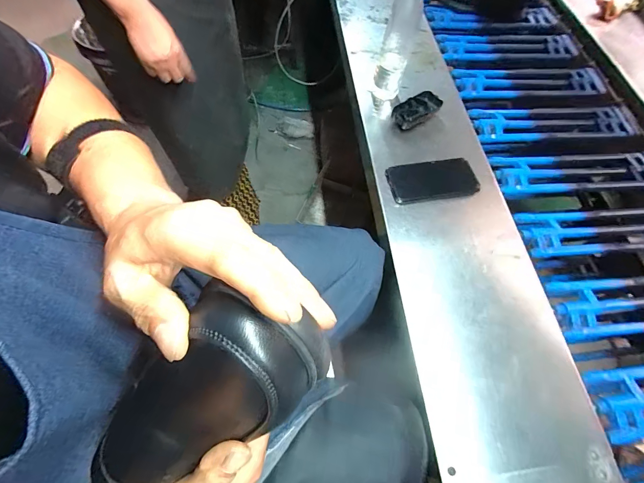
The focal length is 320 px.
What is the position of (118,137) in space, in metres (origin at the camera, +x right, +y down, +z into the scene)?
(-0.174, -0.089, 0.271)

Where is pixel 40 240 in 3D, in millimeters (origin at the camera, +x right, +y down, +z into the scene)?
(-183, -1, 206)

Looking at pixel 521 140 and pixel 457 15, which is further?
pixel 457 15

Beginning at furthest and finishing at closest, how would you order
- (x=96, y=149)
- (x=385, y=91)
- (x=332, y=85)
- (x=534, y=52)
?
1. (x=332, y=85)
2. (x=534, y=52)
3. (x=385, y=91)
4. (x=96, y=149)

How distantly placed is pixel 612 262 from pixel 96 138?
109.3cm

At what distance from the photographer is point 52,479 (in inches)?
7.99

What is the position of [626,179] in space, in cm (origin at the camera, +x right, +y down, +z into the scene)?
(69.0, -14.0, 71.8)

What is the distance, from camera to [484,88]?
839 millimetres

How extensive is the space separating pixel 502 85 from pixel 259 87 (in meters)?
1.465

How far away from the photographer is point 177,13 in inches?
25.14

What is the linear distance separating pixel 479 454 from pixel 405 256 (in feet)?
0.916

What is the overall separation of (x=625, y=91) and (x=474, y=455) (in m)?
1.039

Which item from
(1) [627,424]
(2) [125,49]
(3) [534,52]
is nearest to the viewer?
(1) [627,424]

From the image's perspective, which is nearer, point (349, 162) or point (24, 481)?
point (24, 481)

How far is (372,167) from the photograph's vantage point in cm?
61.1

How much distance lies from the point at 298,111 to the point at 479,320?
1.670 meters

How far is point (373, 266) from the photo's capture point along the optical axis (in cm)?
48.0

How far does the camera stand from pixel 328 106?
1.897 meters

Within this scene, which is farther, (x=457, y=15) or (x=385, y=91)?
(x=457, y=15)

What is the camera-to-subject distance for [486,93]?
82.5 cm

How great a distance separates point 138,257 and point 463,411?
0.436 metres

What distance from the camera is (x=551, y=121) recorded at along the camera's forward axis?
0.790 metres

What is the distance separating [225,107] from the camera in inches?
38.06
